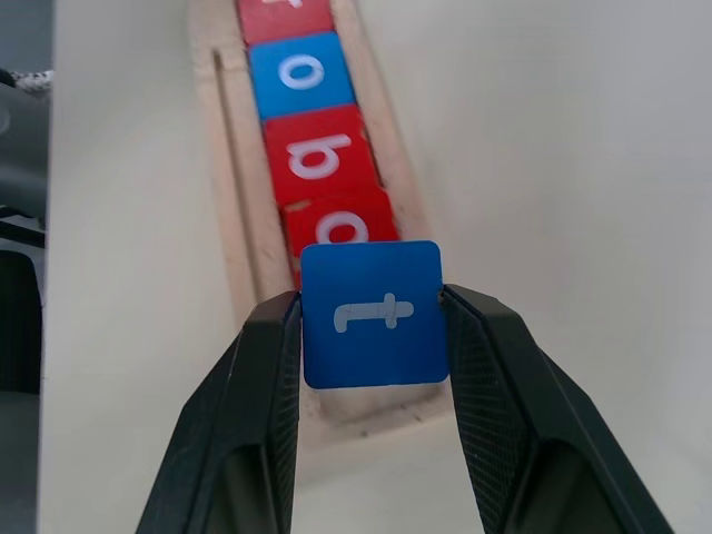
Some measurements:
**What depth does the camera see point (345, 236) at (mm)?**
123

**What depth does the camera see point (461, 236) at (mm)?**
134

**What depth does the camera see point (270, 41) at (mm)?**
152

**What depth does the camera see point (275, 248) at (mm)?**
136

